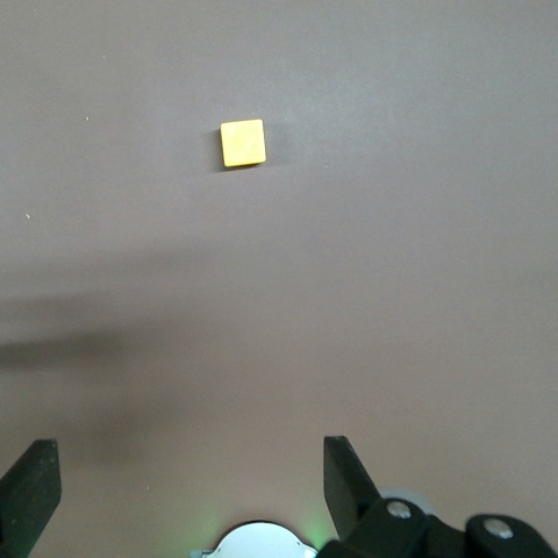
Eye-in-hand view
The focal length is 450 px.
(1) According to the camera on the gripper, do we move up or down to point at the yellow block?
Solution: up
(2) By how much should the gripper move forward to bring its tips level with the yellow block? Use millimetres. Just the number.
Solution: 393
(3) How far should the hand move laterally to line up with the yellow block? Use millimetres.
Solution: 41 right
